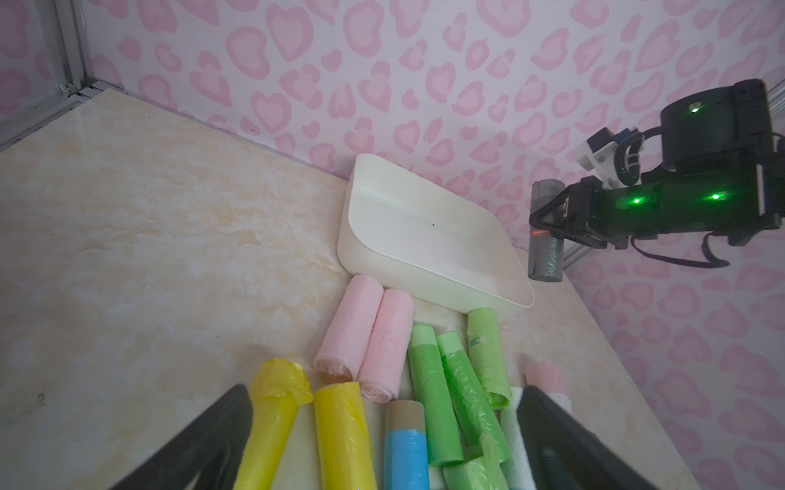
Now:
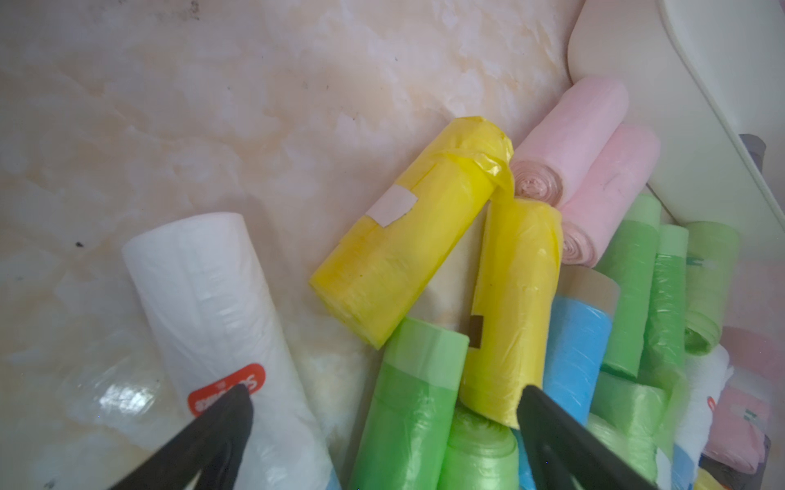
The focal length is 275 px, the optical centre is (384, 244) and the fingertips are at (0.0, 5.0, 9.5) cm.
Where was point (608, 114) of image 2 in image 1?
[366, 299]
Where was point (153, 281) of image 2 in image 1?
out of view
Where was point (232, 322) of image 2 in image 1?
out of view
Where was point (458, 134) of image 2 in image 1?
[261, 378]
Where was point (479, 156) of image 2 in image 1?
[274, 390]
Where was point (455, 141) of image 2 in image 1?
[258, 384]
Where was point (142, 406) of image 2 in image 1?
out of view
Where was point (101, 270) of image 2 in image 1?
out of view
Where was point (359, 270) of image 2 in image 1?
out of view
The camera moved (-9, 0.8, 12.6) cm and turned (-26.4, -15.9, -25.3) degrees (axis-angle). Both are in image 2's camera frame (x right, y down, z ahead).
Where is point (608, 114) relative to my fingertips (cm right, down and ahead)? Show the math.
Match in image 1: (366, 299)
Lens distortion: small
Corrected for the turn = (366, 299) rotated by (26.4, 15.9, 25.3) degrees = (449, 177)
Shift in x = 449 - 608 = -159 px
Pixels from centre = 449 - 384 = 65 px
Depth = (focal length * move right - pixels from centre * move ahead) / shift = (275 * (-9) - 65 * 12.6) / (-159) = (-2475 - 819) / (-159) = -3294 / (-159) = 20.7 cm
Right of the camera ~ 17.0 cm
Down from the camera ~ -9.3 cm
Offset = (right, down, depth) - fingertips = (17.0, -9.3, 20.7) - (0.0, 5.0, 9.5) = (17.0, -14.3, 11.2) cm
If I closed now, would that point be between the fingertips? no
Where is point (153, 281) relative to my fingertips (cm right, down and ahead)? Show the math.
Match in image 1: out of view, so can't triangulate
Depth by eye ~ 9.7 cm
Right of the camera = (x - centre x) * depth / focal length = (153 - 384) * 9.7 / 275 = -8.1 cm
Down from the camera = (y - centre y) * depth / focal length = (281 - 244) * 9.7 / 275 = 1.3 cm
Offset = (right, down, depth) - fingertips = (-8.1, 1.3, 9.7) - (0.0, 5.0, 9.5) = (-8.1, -3.7, 0.2) cm
If I closed now, would that point be between the fingertips? no
